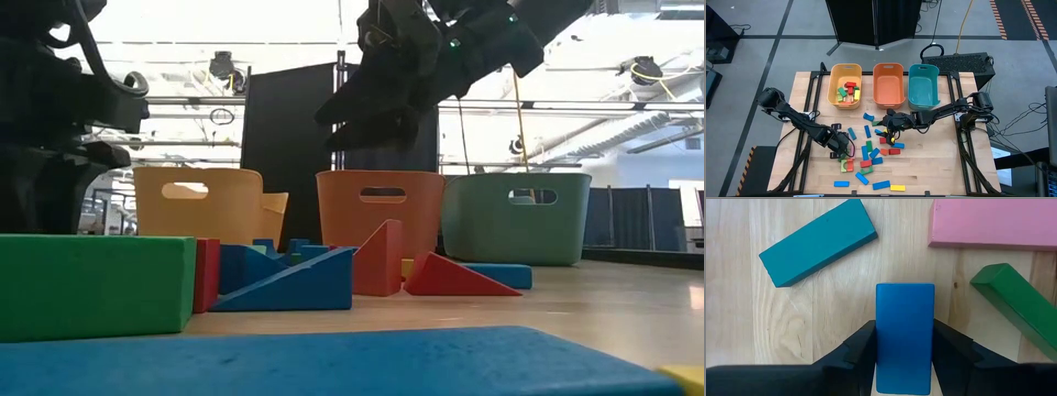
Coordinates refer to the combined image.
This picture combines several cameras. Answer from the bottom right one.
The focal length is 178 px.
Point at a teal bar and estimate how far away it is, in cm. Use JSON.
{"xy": [818, 241], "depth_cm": 10.5}
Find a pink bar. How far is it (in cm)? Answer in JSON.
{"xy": [994, 222], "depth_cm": 9.4}
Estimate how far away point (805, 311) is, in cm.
12.5
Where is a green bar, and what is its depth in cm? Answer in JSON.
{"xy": [1018, 306], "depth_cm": 9.1}
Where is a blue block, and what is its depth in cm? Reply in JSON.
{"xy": [904, 335], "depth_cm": 9.1}
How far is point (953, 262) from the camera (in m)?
0.112
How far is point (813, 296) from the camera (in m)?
0.123
